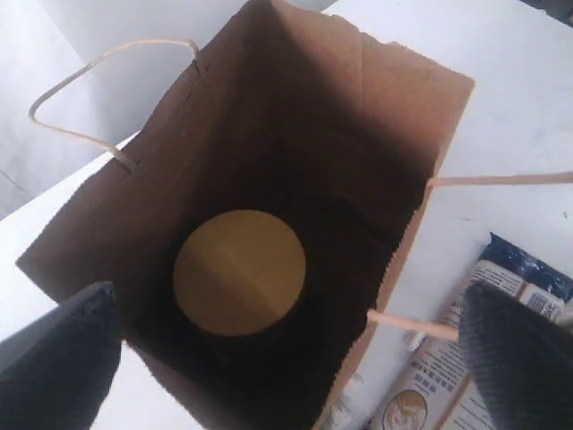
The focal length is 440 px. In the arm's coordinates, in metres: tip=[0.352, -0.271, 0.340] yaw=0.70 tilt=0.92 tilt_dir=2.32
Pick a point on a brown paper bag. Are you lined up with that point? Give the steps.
Brown paper bag: pixel (309, 123)
Where the gripper would land if lowered vertically: (309, 421)
Gap right in the picture ~ 0.008 m
Gap up in the picture ~ 0.194 m
Picture right, in the arm's axes = (cos(yaw), sin(yaw)) = (cos(0.70), sin(0.70)) = (0.765, 0.644)
Picture up, in the arm's axes = (-sin(yaw), cos(yaw)) = (-0.644, 0.765)
Move = gap right * picture right + gap up * picture up = 0.008 * (0.765, 0.644) + 0.194 * (-0.644, 0.765) = (-0.119, 0.154) m
Target = tip + move = (0.352, -0.271) + (-0.119, 0.154) = (0.233, -0.117) m
Distance to move = sqrt((-0.119)**2 + 0.154**2) = 0.195 m
Lined up (within 0.02 m)? 0.195 >= 0.02, so no
